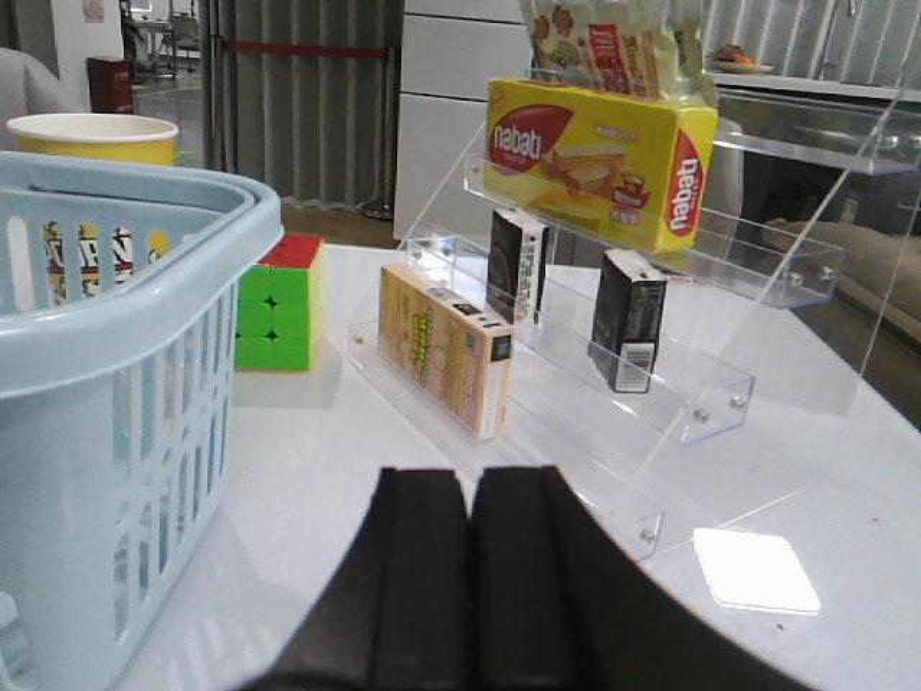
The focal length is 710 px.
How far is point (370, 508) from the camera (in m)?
0.10
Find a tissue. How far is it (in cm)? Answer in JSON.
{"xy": [629, 318], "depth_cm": 40.5}
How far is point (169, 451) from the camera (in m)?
0.31
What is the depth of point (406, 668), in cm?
7.1
